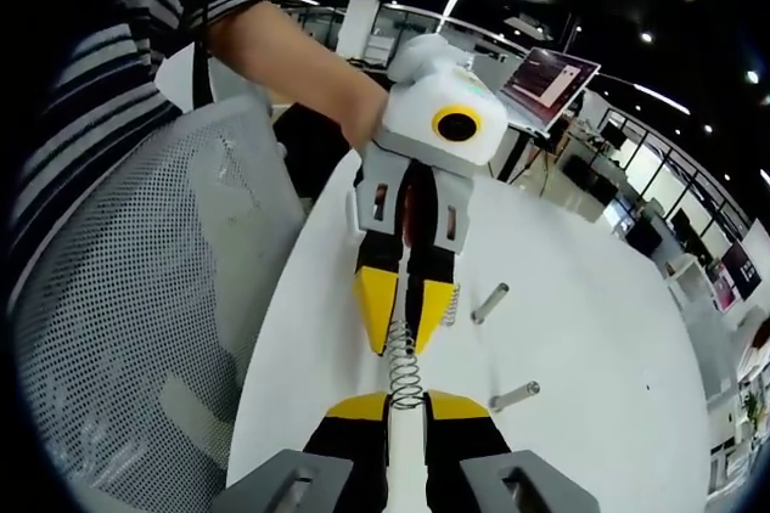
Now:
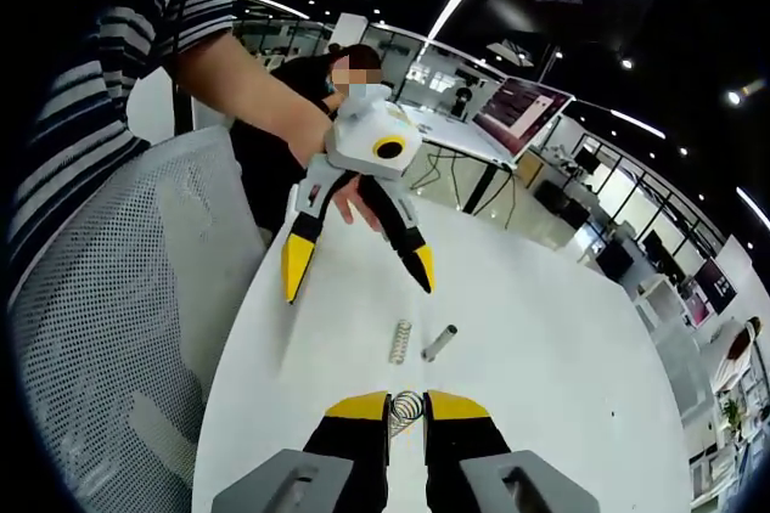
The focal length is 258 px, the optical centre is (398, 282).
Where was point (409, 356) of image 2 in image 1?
[458, 318]
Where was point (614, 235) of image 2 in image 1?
[643, 212]
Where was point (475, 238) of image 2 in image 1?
[513, 207]
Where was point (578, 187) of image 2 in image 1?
[605, 163]
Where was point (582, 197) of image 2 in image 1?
[609, 173]
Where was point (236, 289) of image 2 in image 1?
[277, 259]
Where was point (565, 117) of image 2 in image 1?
[588, 91]
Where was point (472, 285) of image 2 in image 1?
[515, 251]
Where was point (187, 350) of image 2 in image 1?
[225, 328]
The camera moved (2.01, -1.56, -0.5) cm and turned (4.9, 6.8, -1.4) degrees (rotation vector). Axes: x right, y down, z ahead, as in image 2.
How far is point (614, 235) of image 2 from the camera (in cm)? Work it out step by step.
Match in image 1: (643, 212)
Lens distortion: too large to triangulate
Depth ≈ 329.6 cm
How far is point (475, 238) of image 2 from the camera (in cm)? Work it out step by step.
Match in image 1: (513, 207)
Lens distortion: too large to triangulate
Depth ≈ 52.0 cm
